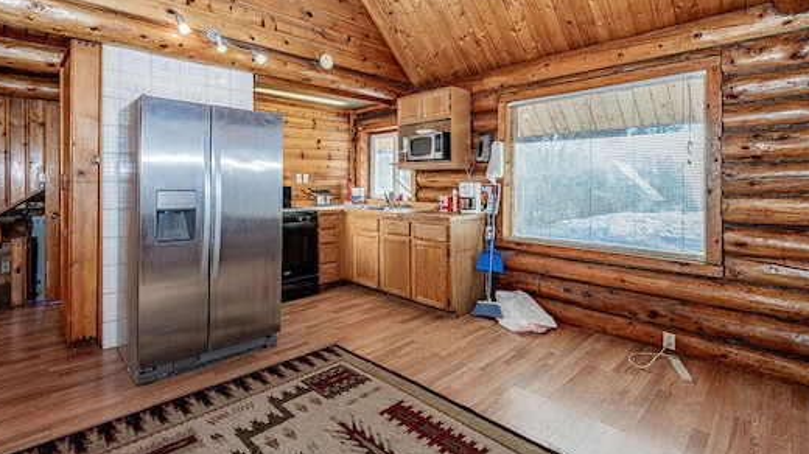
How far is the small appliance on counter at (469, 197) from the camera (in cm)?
447.7
